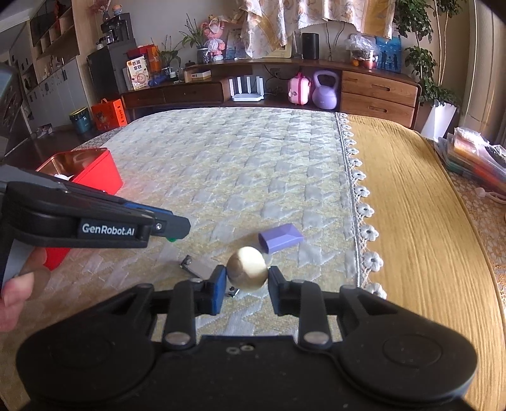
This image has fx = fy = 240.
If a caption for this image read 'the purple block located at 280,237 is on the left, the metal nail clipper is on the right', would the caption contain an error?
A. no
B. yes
B
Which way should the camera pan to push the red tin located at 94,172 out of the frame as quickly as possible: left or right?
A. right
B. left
A
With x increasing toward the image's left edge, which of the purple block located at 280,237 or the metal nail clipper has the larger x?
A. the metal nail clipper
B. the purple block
A
